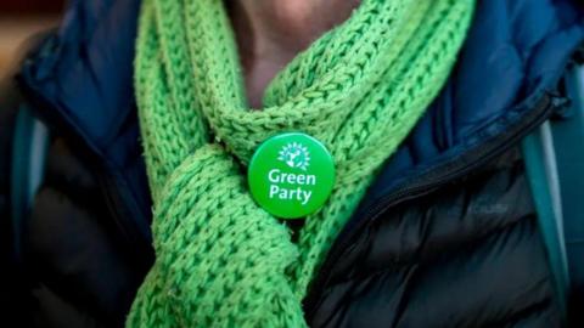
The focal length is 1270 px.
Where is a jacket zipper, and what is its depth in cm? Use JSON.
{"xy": [427, 188], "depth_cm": 55.0}
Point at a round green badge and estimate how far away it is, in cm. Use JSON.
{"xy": [291, 175], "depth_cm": 56.5}
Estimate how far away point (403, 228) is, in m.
0.556
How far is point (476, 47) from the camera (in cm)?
58.6
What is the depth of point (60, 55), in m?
0.631
